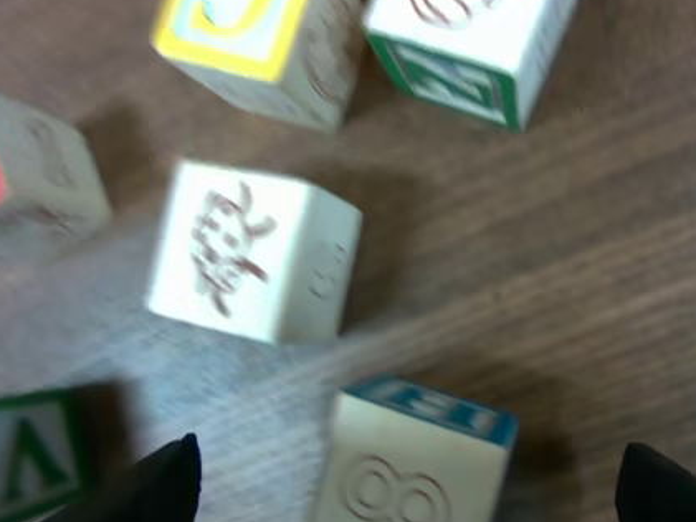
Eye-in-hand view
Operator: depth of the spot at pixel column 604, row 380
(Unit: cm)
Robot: Close to 10.5 cm.
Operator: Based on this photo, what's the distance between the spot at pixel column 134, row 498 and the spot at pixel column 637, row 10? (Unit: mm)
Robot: Just about 131 mm.
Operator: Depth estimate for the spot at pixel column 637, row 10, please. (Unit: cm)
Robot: I'd say 11.0 cm.
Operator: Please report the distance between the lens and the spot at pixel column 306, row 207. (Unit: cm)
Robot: The spot at pixel column 306, row 207 sits about 10.1 cm away.
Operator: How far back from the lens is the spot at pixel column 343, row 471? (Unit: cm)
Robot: Roughly 9.2 cm from the viewpoint.
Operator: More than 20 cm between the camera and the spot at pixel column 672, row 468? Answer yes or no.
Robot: No.
